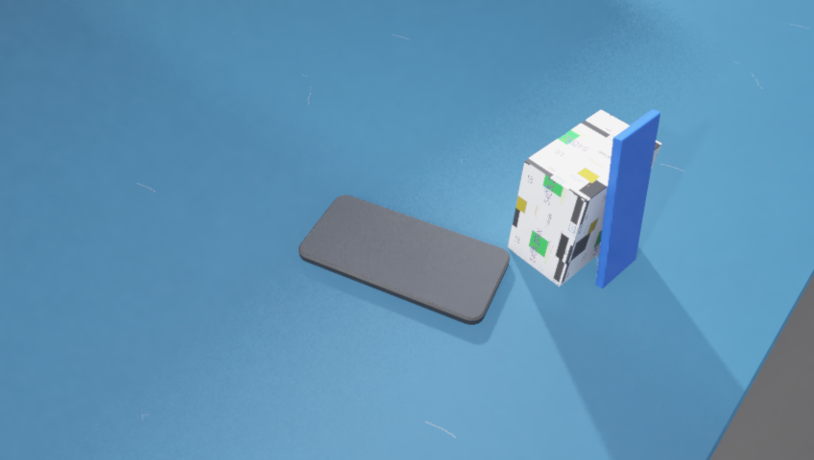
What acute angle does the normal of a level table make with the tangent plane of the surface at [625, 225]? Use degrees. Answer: 10
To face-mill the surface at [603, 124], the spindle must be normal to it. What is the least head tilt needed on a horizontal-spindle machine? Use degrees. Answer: 90
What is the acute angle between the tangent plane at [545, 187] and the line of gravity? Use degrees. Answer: 0
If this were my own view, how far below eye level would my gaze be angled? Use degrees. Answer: 48
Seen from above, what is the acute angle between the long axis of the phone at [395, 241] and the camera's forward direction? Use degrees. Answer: 65
